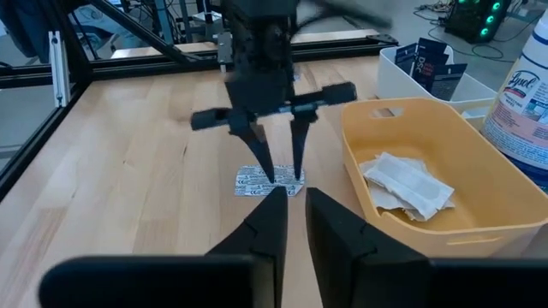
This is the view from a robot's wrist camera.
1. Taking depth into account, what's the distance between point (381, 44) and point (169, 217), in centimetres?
62.8 centimetres.
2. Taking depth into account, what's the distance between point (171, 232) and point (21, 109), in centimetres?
48.4 centimetres.
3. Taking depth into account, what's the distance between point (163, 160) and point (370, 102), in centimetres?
30.3 centimetres.
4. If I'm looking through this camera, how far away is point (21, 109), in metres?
0.550 metres.
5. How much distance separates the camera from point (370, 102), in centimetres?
36.3 centimetres.
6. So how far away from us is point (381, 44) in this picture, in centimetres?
68.3 centimetres.
